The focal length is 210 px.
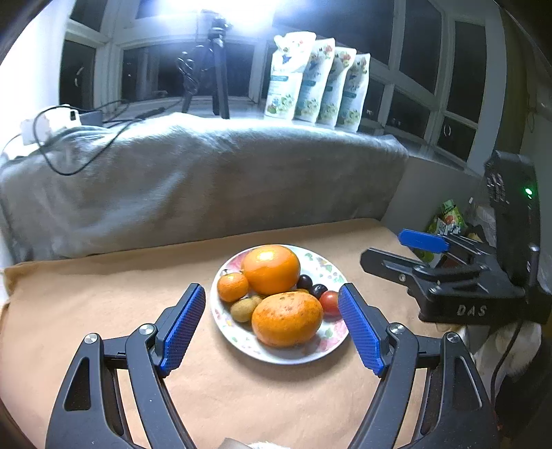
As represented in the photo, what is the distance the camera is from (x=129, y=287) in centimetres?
24.5

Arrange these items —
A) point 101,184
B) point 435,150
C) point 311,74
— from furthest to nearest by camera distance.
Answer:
point 435,150, point 311,74, point 101,184

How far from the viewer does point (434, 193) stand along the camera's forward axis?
525 millimetres

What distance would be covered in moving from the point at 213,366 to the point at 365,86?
24.85 inches

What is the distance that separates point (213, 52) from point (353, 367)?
1.672 feet

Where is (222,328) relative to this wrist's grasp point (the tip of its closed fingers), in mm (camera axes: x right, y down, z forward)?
(-52, 70, 72)

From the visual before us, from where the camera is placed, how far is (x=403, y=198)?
46.6 centimetres

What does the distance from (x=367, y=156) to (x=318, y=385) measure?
1.209 feet

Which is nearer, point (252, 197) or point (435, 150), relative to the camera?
point (252, 197)

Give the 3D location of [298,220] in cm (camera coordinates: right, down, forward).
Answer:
(4.8, -1.7, 38.0)

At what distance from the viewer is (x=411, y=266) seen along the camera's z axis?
0.380 ft

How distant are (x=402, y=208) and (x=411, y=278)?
0.478 meters

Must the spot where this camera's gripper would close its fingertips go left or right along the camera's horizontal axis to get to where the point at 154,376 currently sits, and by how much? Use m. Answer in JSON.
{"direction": "left", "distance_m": 0.038}

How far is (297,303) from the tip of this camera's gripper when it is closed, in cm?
7.5

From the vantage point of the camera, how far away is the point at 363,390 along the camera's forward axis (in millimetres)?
174

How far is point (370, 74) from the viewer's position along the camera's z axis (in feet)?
3.048

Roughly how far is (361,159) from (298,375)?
351 millimetres

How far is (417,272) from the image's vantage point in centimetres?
10.4

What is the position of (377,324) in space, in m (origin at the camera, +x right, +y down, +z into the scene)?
(0.045, 0.041, 0.077)

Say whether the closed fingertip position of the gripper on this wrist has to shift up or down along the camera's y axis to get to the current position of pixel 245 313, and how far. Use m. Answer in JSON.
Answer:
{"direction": "down", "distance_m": 0.058}

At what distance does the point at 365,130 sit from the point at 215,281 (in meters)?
1.341

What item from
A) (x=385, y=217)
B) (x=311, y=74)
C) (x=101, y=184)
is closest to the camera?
(x=101, y=184)

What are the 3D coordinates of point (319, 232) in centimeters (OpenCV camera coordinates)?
(8.9, 0.6, 39.0)

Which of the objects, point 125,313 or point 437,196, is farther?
point 437,196

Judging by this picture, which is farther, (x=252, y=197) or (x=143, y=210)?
(x=252, y=197)

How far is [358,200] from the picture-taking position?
0.407m

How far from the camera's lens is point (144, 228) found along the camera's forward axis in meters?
0.256
